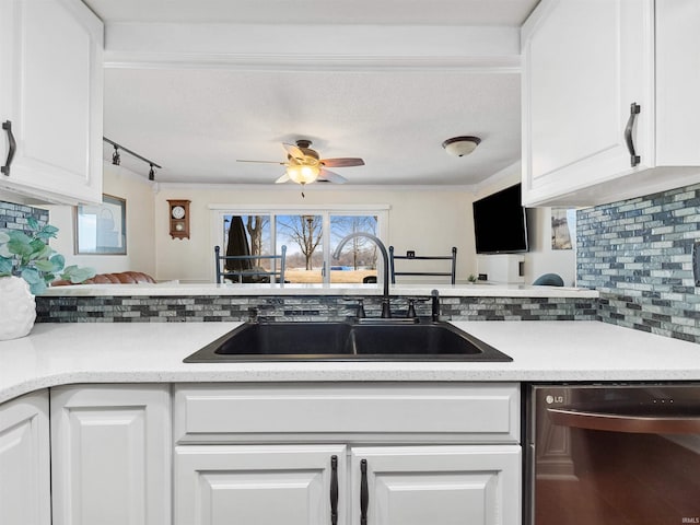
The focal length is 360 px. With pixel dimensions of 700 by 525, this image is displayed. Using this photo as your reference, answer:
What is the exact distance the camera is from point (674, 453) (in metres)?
0.84

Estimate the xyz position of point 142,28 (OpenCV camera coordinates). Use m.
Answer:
(-0.85, -0.96, 1.48)

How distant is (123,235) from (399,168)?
358 centimetres

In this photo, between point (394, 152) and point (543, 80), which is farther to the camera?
point (394, 152)

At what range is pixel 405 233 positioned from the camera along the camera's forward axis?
5.54 metres

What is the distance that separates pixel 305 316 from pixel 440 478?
794 millimetres

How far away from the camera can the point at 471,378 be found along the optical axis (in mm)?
865

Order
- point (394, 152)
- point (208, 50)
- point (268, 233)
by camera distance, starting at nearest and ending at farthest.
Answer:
point (208, 50)
point (394, 152)
point (268, 233)

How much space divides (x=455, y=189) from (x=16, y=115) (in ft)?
17.0

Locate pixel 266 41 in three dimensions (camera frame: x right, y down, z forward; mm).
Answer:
(-344, -911, 1483)

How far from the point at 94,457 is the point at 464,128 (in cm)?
326

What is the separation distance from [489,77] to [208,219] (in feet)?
14.5

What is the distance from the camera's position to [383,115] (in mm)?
2881

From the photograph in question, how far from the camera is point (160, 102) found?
2613 mm

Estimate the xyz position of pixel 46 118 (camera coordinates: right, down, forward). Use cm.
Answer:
(-97, -46, 115)

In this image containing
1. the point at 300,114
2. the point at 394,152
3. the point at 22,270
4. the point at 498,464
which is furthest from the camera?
the point at 394,152

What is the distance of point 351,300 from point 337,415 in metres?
0.68

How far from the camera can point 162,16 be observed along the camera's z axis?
4.73ft

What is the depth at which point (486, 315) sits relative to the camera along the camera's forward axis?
1.49m

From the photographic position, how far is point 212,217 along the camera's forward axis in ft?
18.0

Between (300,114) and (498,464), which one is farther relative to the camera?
(300,114)

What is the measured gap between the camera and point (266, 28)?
148cm

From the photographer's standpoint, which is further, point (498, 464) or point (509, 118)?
point (509, 118)
